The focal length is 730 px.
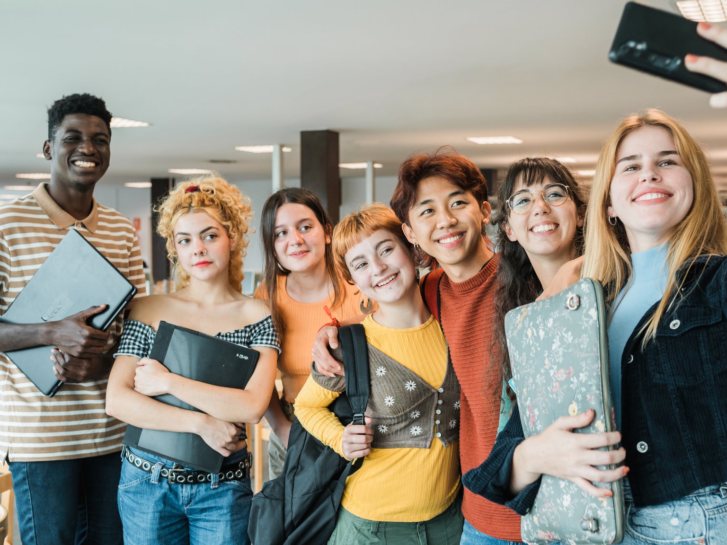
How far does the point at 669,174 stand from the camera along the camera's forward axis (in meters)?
1.16

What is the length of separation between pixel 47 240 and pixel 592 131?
8070 mm

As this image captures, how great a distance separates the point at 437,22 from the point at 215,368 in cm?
329

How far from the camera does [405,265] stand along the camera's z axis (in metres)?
1.96

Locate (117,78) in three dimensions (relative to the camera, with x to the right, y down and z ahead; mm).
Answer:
(-2087, -1648, 6289)

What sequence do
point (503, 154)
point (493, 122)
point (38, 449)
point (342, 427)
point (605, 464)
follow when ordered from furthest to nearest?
point (503, 154), point (493, 122), point (38, 449), point (342, 427), point (605, 464)

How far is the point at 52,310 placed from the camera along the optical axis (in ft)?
7.30

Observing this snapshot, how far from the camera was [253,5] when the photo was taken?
14.2 ft

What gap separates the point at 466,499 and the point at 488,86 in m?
5.34

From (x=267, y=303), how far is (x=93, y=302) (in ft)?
1.69

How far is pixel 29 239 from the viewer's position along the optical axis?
2323 mm

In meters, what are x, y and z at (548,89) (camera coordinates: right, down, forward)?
(1.70, -1.69, 6.63)

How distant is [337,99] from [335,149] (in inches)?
92.5

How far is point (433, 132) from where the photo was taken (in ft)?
31.2

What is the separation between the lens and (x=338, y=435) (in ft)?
6.02

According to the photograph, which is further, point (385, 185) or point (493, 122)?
point (385, 185)

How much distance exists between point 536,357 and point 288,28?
13.5 feet

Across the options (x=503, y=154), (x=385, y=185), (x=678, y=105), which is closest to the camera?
(x=678, y=105)

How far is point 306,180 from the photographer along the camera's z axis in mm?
9706

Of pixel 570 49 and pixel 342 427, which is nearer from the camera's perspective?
pixel 342 427

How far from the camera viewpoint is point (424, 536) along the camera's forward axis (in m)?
1.81

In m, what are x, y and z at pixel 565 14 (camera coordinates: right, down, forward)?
(1.24, -1.58, 4.43)

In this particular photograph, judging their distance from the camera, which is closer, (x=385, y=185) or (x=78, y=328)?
(x=78, y=328)
